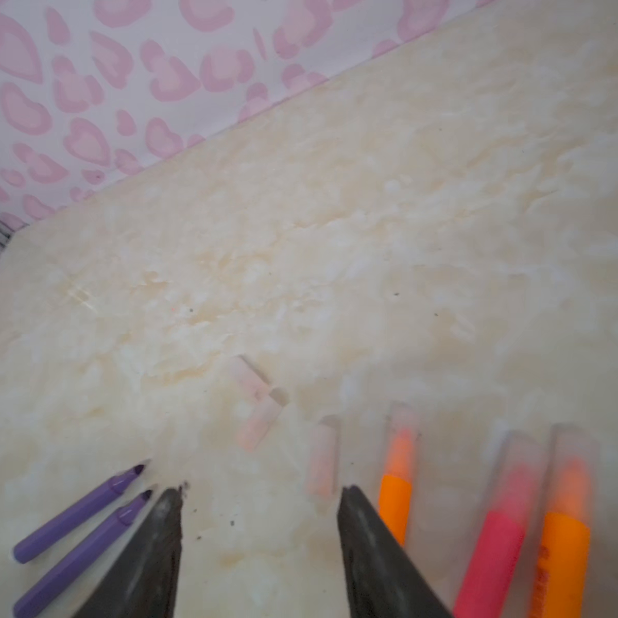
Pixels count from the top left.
Operator: If I flick the orange pen at (564,548) sideways toward whichever left-or-right border of the image is closest, does it go right or left?
Robot: Right.
Operator: If the purple pen at (111,490) were moved slightly rightward in the frame, would it get farther from the orange pen at (564,548) in the image?
Robot: No.
Operator: To grab the purple pen at (111,490), should the gripper move toward the left or right side of the image?
Robot: Left.
